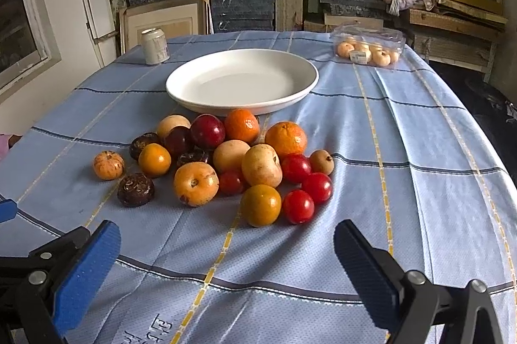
**Can the hand, opened 23 millimetres, get around the orange-yellow fruit seen at x=262, y=203?
(a) Yes
(b) No**
b

**How far apart, point to point, are the dark brown wrinkled fruit seen at x=135, y=189 and the orange-yellow fruit seen at x=262, y=203?
(a) 263 millimetres
(b) 67 millimetres
(c) 34 millimetres
(d) 133 millimetres**
d

**What's the camera depth reading for the orange-yellow fruit seen at x=262, y=203?
(a) 216 millimetres
(b) 381 millimetres**
a

